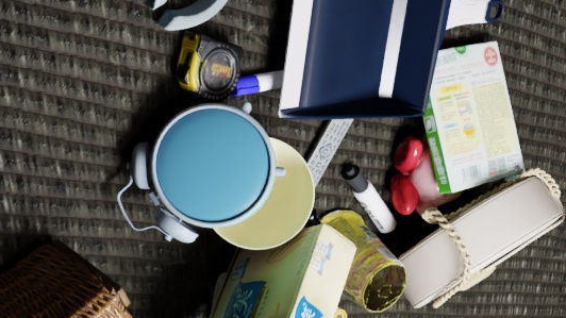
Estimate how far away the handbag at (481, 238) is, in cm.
123.8
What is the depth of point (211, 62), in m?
0.94
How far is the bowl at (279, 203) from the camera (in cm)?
104.4
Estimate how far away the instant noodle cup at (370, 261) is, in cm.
117.4
